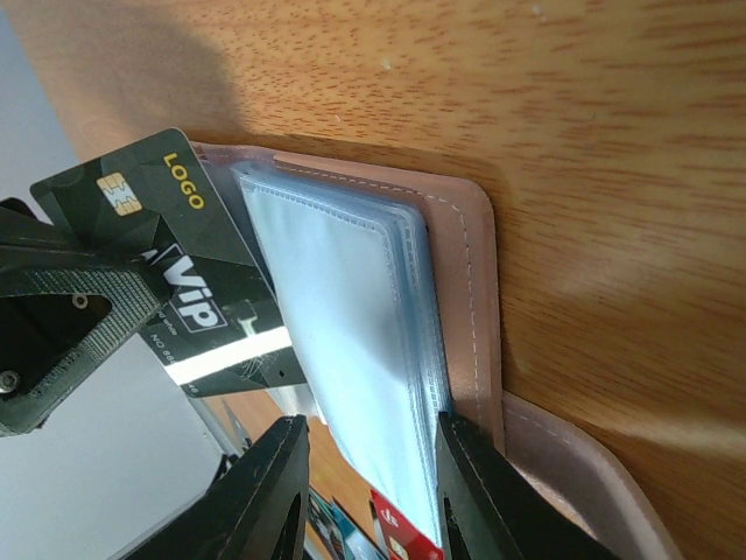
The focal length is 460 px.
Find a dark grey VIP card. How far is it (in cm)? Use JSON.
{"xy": [146, 201], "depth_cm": 12.4}
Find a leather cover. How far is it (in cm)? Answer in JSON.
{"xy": [574, 471], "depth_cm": 7.5}
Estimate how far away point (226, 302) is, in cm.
13.8
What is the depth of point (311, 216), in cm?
9.3
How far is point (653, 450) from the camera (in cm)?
6.3
